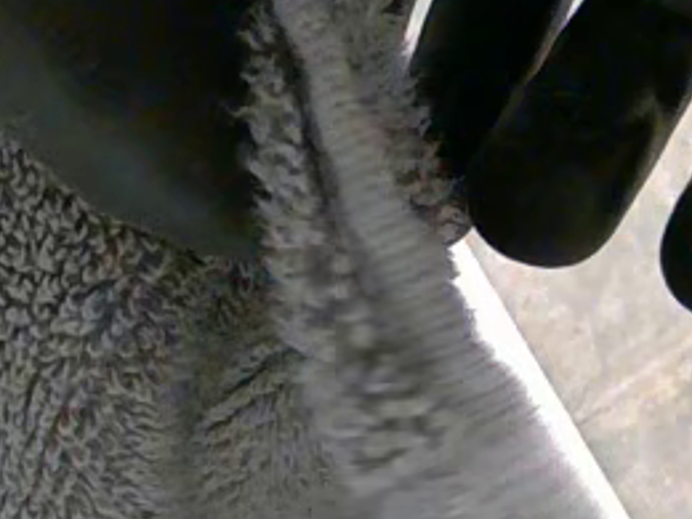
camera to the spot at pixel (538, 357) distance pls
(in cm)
74.1
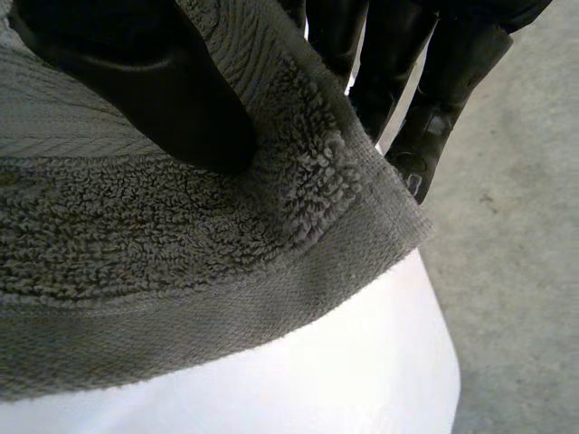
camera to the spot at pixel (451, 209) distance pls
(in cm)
48.7
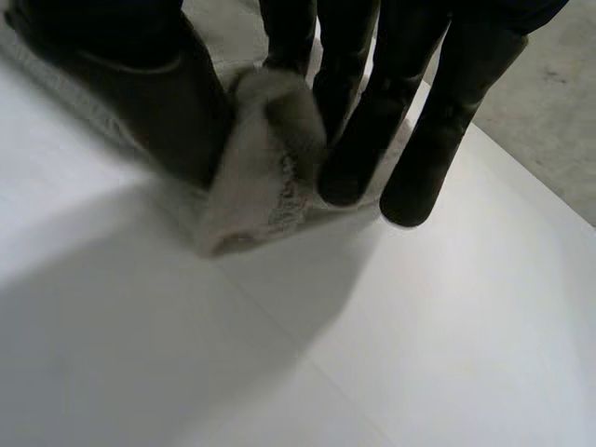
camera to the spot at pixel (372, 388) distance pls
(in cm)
16.7
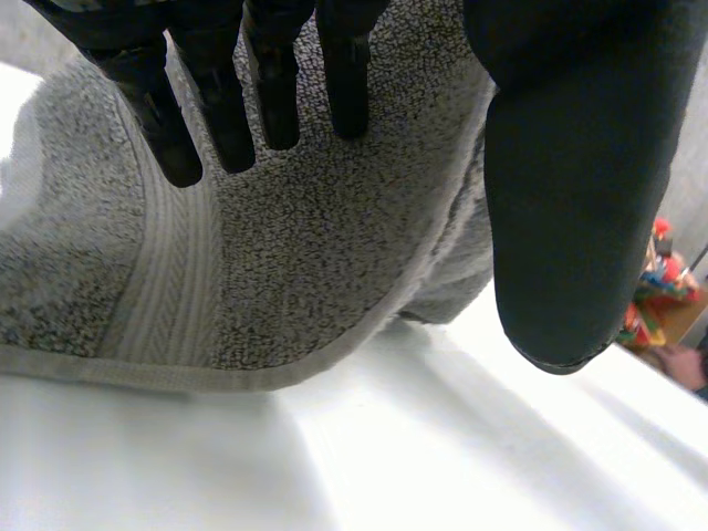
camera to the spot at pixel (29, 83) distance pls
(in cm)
48.4
